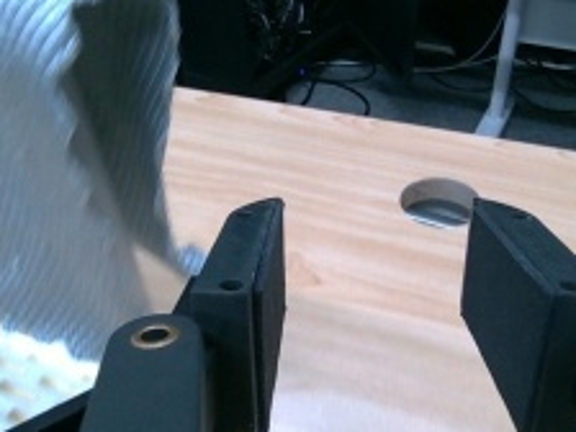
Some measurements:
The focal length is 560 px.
sensor-to-point at (515, 266) distance = 0.078 m
the point at (543, 14) range from camera = 1.381 m
depth at the point at (384, 78) = 1.866 m
the point at (469, 99) camera depth = 1.708 m
depth of the point at (374, 428) = 0.229 m
distance between the point at (469, 99) and the point at (14, 343) = 1.653 m
the point at (14, 343) distance to camera = 0.268 m
